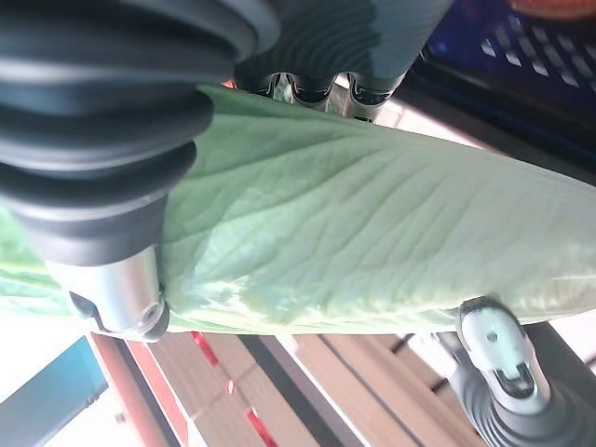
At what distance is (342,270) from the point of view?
103 millimetres

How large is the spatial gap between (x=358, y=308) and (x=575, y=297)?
9.2 cm

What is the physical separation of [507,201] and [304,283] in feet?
0.29

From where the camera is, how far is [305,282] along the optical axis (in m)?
0.10

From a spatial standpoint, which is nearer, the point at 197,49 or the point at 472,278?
the point at 197,49

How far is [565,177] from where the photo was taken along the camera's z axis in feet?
0.43

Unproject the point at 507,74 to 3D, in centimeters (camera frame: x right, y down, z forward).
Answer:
(27.4, -20.1, 36.1)

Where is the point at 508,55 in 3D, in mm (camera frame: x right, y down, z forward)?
(273, -221, 356)

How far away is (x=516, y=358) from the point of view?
4.86 inches

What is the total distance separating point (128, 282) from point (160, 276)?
2.2 centimetres

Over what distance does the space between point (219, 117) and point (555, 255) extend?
13.6cm

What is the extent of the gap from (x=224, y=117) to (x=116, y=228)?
50mm

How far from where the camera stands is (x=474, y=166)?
0.11m

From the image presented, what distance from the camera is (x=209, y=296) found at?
3.88 inches

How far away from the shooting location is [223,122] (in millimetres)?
92

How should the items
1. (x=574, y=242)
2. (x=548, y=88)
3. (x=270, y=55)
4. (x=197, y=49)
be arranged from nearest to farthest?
(x=197, y=49) → (x=270, y=55) → (x=574, y=242) → (x=548, y=88)

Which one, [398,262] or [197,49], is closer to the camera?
[197,49]

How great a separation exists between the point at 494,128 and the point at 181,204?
14.37 inches

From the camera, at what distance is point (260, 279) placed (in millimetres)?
99

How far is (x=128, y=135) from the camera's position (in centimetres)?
4.9

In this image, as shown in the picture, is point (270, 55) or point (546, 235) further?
point (546, 235)

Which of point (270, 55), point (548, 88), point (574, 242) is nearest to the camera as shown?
point (270, 55)

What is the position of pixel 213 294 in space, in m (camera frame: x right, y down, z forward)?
(-0.023, 0.019, 0.098)
